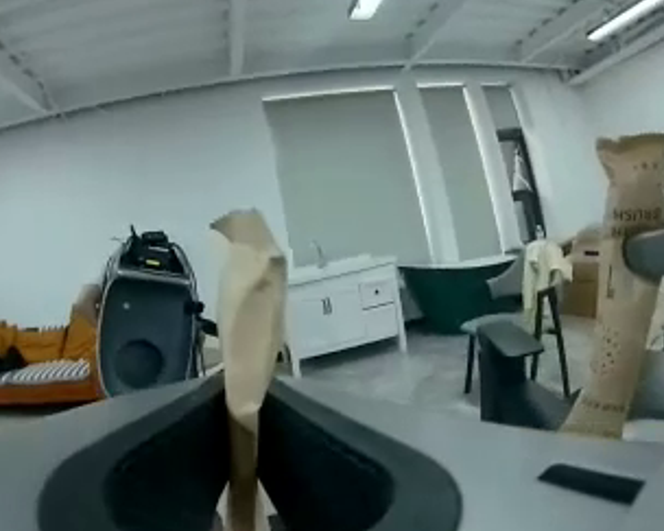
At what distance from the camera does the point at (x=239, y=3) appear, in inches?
63.9 inches
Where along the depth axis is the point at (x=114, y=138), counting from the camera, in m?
2.341 meters
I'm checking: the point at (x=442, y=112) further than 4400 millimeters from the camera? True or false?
False
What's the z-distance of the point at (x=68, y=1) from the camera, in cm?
118.5 centimeters
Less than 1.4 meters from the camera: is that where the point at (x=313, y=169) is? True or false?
False
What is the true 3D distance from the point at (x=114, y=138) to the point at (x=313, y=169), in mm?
1883 millimeters
